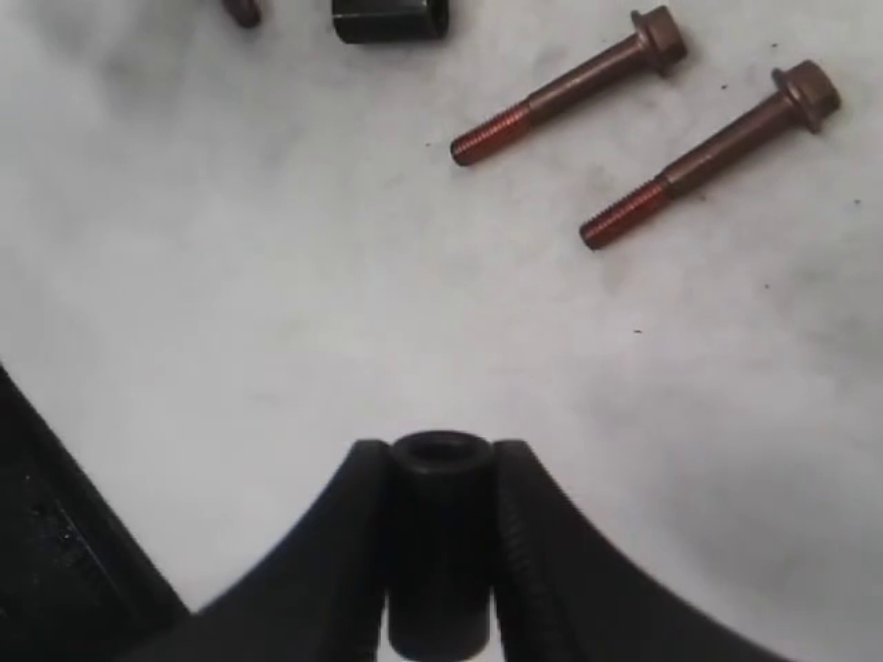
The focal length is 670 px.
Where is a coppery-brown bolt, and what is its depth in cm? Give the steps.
Pixel: (654, 47)
Endpoints: (503, 148), (675, 24)
Size in the image = sqrt((675 - 503)^2 + (148 - 24)^2) = 212 px
Actual size ≈ 6.1 cm
Depth = focal length * actual size / size in the image = 670 * 6.1 / 212 = 19.3 cm
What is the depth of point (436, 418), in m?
0.24
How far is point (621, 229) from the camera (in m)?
0.20
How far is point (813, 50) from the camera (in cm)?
18.6
